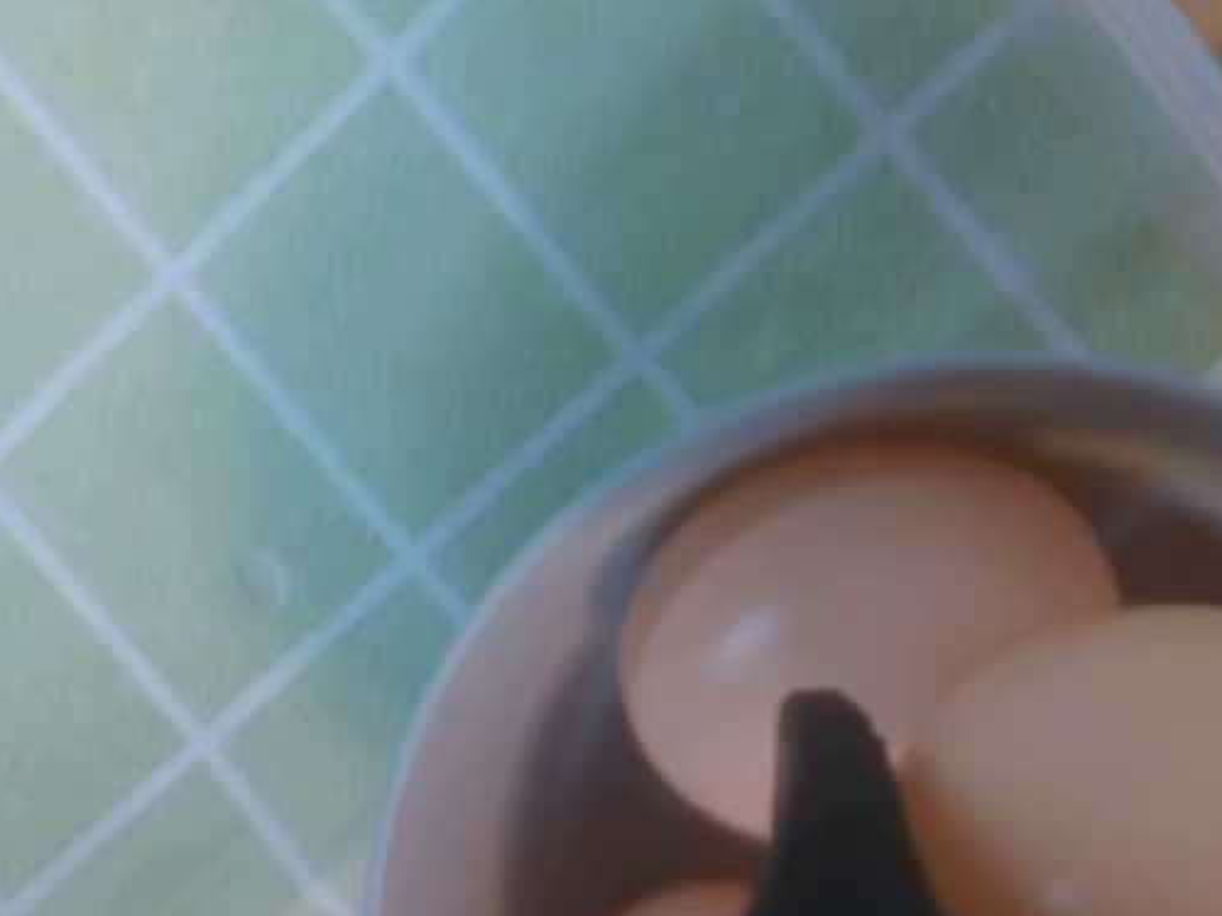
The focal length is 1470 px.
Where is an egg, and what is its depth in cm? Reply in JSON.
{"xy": [863, 569], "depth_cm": 14.9}
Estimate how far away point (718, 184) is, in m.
0.186
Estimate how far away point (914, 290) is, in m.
0.184
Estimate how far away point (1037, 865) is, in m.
0.103
